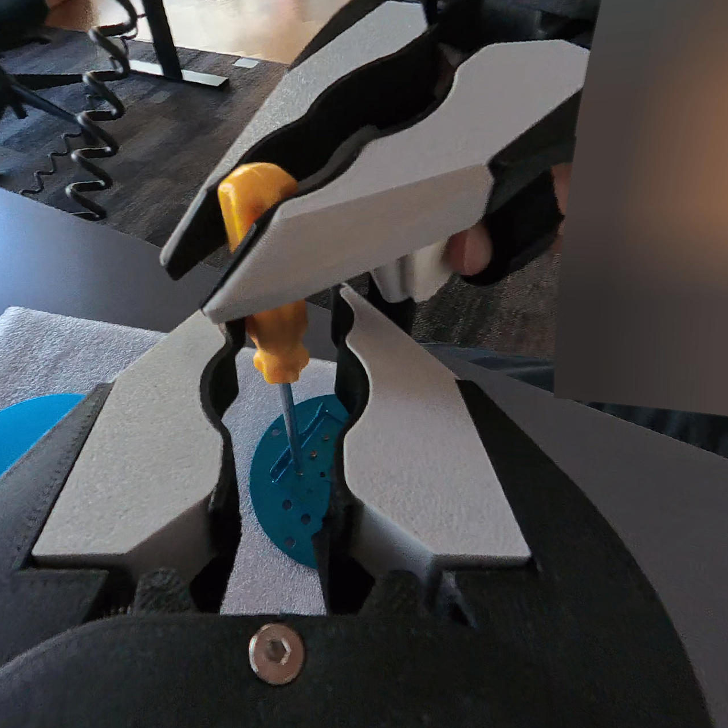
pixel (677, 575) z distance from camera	0.203 meters.
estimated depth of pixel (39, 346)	0.244 meters.
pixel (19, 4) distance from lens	1.217 meters.
